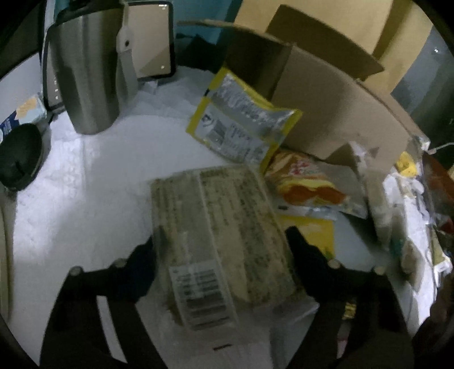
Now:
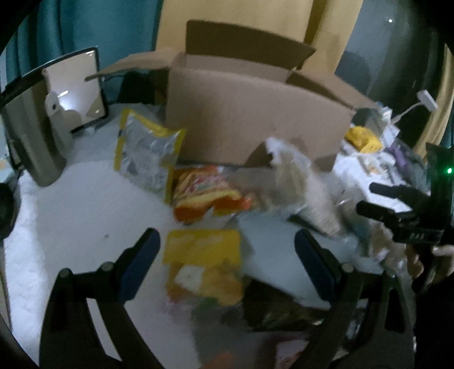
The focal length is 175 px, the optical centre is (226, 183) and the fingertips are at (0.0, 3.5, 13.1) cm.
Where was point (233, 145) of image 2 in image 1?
[324, 138]
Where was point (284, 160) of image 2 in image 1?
[367, 166]
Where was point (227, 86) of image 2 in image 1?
[335, 81]
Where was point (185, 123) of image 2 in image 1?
[294, 104]
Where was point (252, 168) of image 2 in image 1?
[331, 165]
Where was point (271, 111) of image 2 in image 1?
[361, 118]
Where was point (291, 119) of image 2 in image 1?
[372, 130]
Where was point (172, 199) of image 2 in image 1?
[264, 177]
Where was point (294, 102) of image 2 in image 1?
[379, 116]
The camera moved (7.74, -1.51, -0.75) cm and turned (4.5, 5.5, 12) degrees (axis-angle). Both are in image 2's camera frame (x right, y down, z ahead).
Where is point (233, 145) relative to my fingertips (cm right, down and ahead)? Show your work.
Same point in image 1: (324, 138)
Lens distortion: too large to triangulate
Depth by eye ≈ 19.9 cm
Right of the camera ≈ 0.8 cm
Down from the camera ≈ -4.5 cm
Offset = (right, down, depth) − fingertips = (0.8, -4.5, 19.9) − (0.0, 3.5, 13.1) = (0.8, -8.0, 6.8) cm
Is that point where the fingertips would close? no
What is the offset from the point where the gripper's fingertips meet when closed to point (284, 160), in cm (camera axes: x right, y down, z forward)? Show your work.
Same point in image 1: (367, 166)
Lens distortion: too large to triangulate
Depth by eye ≈ 16.5 cm
Right of the camera ≈ 5.7 cm
Down from the camera ≈ -2.3 cm
Offset = (right, down, depth) − fingertips = (5.7, -2.3, 16.5) − (0.0, 3.5, 13.1) = (5.7, -5.8, 3.4) cm
Is that point where the fingertips would close? no
